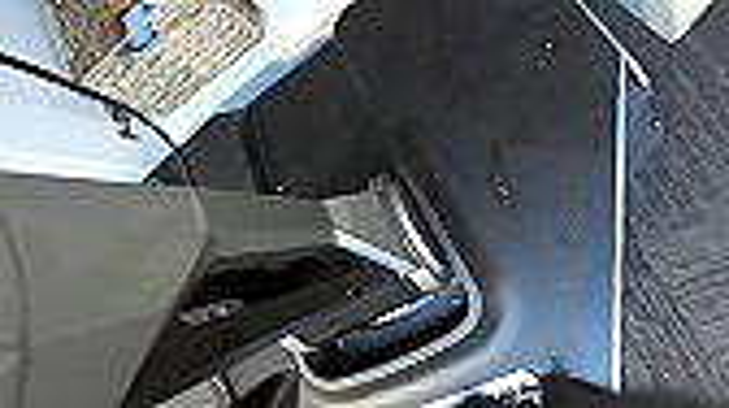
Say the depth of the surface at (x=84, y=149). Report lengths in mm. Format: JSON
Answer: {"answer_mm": 666}
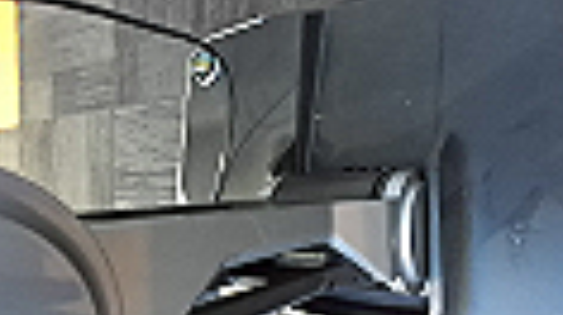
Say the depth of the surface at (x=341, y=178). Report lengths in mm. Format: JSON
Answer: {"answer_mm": 442}
